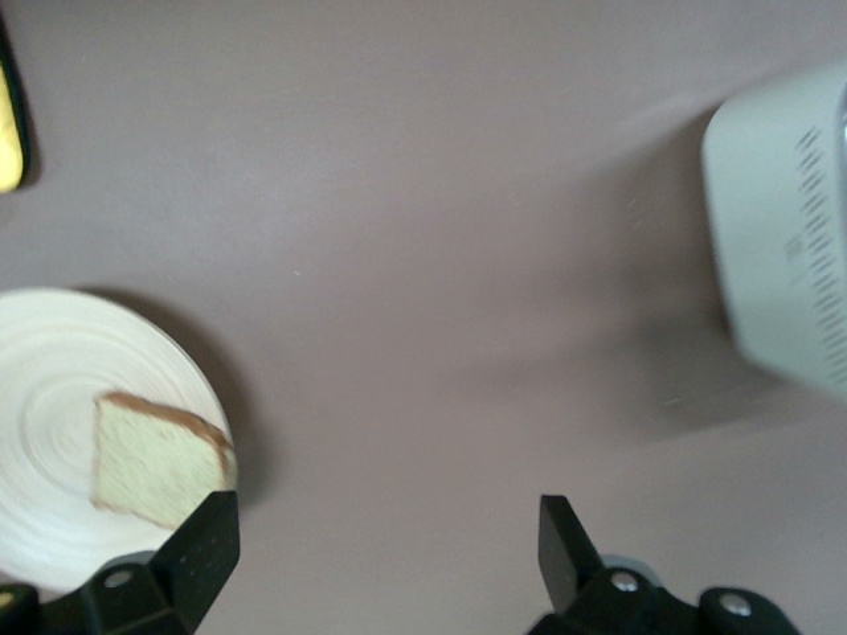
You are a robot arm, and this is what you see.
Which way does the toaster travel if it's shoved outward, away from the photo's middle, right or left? Right.
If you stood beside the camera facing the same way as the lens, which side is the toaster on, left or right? Right.
